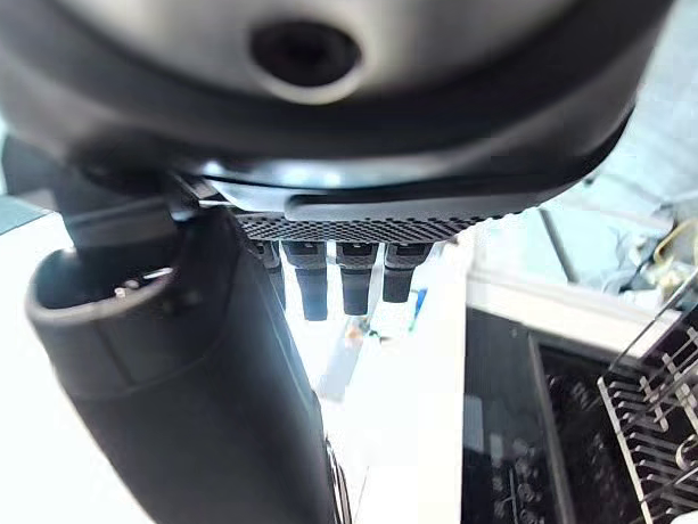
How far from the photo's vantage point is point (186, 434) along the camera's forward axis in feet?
0.18

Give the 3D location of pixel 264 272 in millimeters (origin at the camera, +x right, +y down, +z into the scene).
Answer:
(-17, 2, 69)

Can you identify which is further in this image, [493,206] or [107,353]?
[493,206]

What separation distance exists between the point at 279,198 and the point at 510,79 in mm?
41

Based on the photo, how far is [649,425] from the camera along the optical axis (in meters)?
0.36

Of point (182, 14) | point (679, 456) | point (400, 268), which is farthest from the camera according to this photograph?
point (679, 456)

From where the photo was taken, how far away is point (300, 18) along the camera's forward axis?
0.138 ft

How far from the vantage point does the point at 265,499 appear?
2.51 inches

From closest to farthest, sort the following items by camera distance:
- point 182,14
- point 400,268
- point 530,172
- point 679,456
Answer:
1. point 182,14
2. point 530,172
3. point 400,268
4. point 679,456

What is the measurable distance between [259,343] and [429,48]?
52 millimetres

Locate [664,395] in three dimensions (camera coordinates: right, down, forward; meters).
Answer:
(0.361, 0.154, 0.388)

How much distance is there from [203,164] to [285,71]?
0.059ft

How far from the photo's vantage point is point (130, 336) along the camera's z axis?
0.05 metres

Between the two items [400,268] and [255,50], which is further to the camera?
[400,268]

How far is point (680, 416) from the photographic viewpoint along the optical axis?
0.37m

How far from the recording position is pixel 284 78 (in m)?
0.05

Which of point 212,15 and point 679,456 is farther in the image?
point 679,456

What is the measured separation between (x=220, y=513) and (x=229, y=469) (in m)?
0.01

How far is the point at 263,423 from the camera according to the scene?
62 millimetres

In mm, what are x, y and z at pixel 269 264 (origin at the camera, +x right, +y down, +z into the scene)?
(-34, 2, 144)

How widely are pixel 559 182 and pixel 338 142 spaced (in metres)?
0.04

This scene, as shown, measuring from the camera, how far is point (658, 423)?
365 millimetres
